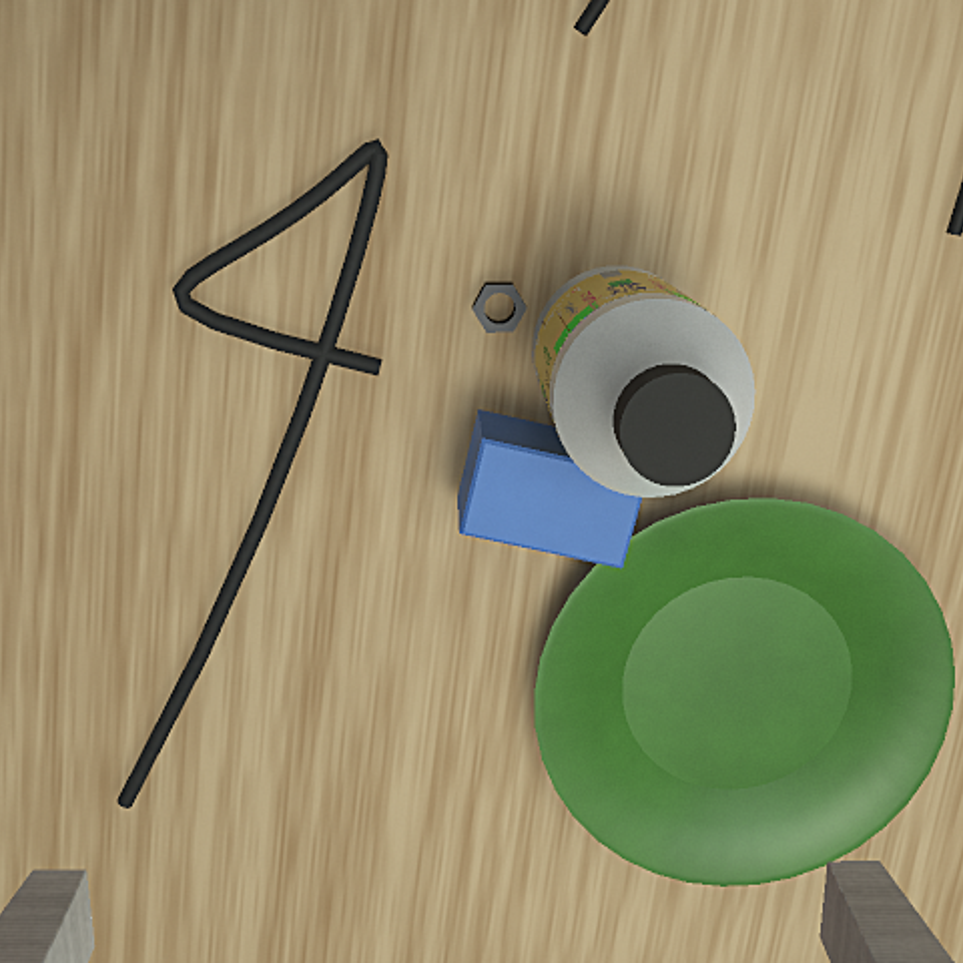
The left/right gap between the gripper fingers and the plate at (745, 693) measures 10.7 centimeters right.
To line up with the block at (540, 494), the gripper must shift right.
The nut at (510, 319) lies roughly 31.1 centimeters from the fingertips.
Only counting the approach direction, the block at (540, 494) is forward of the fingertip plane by 27.2 centimeters.
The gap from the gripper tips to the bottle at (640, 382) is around 20.8 centimeters.
